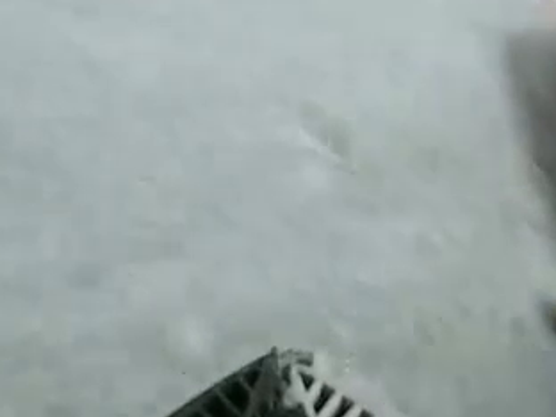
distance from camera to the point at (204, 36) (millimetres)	413
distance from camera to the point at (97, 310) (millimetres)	313
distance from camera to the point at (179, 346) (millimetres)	303
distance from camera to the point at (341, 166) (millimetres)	358
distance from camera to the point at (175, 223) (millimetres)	339
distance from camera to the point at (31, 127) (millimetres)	374
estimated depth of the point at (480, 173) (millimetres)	355
